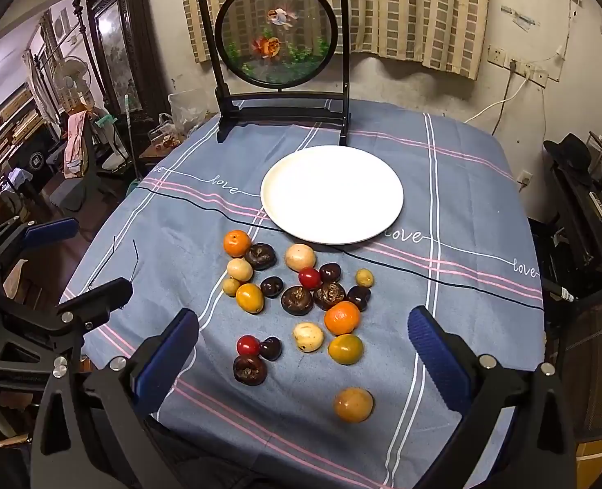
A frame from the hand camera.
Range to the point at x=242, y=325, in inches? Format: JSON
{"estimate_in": 13.3}
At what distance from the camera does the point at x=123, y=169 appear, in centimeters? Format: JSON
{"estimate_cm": 171.8}
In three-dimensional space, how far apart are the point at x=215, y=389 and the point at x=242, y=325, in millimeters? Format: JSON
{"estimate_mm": 102}
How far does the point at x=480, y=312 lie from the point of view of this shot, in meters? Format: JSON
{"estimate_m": 0.294}
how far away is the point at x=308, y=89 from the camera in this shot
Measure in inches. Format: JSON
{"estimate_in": 44.9}
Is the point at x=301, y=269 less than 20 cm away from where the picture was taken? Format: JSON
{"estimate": false}
